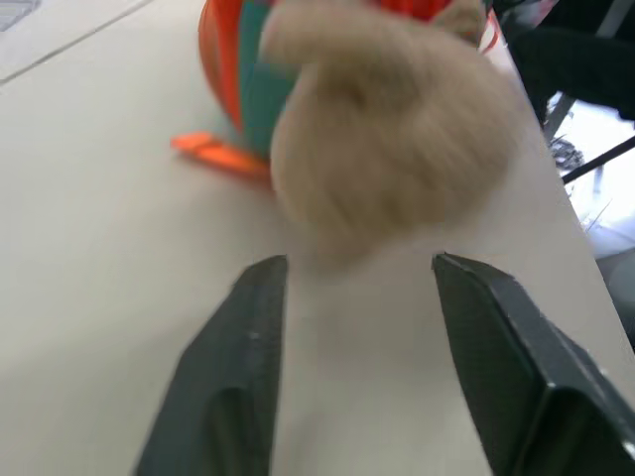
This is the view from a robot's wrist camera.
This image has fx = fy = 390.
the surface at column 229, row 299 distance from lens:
7.5cm
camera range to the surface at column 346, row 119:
11.1cm
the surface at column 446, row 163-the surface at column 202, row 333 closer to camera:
the surface at column 202, row 333
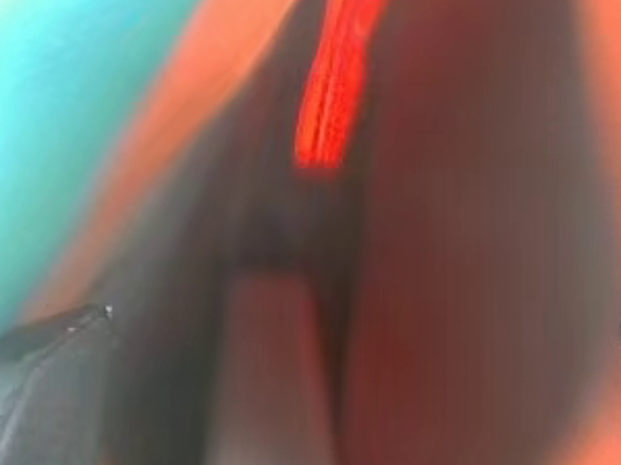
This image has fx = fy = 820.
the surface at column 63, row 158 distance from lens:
8.9cm
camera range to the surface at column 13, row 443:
6.7cm
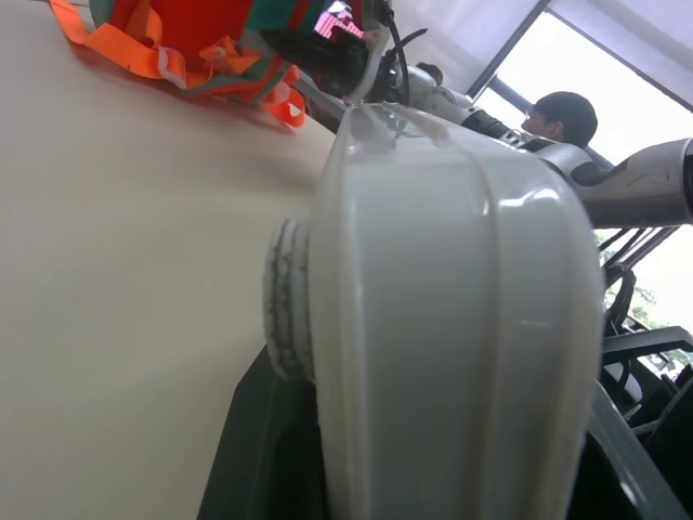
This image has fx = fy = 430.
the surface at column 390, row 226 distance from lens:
6.1cm
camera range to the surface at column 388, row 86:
44.9cm
